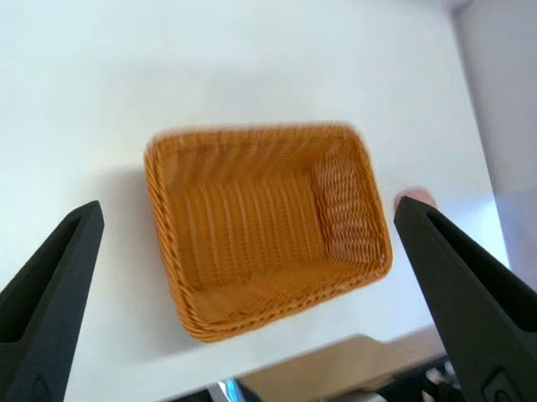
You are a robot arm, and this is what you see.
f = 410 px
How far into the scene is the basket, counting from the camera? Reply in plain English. It's 51.9cm away.
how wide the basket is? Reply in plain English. I'd estimate 20.0cm.
